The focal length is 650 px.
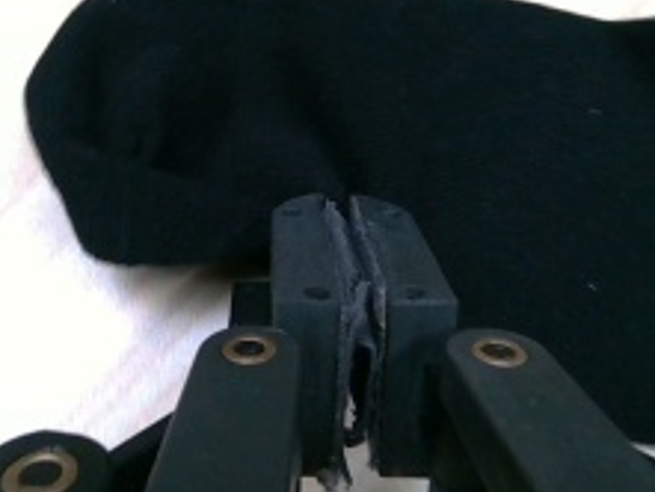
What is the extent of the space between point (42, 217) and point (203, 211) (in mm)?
35

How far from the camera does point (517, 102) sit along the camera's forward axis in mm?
127

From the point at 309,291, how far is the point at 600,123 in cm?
7.6

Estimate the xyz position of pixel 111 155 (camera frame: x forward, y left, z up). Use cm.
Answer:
(10.6, 3.7, 1.5)

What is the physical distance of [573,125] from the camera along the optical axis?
0.125 m

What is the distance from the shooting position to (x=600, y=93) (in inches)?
5.06

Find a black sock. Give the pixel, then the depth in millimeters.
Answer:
[484,146], 122 millimeters

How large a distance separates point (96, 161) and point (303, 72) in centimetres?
4.3

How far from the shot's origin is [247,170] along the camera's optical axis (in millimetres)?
112

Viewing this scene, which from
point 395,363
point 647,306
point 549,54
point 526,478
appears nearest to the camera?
point 526,478

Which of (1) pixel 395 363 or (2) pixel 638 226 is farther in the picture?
(2) pixel 638 226

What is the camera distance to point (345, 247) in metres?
0.095

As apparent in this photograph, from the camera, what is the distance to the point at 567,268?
110 mm

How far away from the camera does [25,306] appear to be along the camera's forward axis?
116mm

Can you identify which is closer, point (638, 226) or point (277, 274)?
point (277, 274)

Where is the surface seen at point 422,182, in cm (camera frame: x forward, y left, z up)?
(11.8, -1.7, 1.2)

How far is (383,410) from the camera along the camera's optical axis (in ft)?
0.266

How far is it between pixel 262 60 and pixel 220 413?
8.0 centimetres
